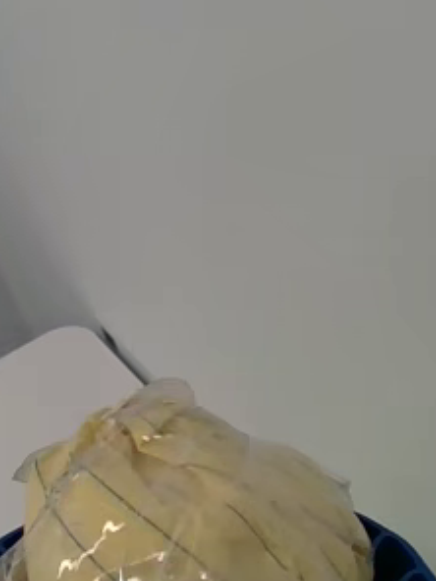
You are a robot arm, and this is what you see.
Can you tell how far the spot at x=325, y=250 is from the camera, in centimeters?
37 centimeters
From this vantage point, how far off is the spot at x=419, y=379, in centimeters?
36 centimeters
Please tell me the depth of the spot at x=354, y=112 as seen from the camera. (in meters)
0.31 meters
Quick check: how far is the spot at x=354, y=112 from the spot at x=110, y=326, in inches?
19 inches
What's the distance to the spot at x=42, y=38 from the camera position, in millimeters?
547 millimeters
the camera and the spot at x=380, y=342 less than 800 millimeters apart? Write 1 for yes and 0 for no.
1
